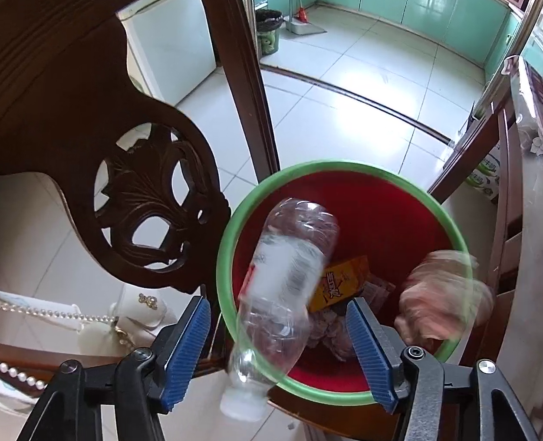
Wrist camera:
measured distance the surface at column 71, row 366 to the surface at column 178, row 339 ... 1.7 in
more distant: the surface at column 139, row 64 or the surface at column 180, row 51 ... The surface at column 180, row 51
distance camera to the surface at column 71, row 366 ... 2.4 in
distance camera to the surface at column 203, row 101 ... 51.7 in
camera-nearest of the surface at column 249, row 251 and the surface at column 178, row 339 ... The surface at column 178, row 339
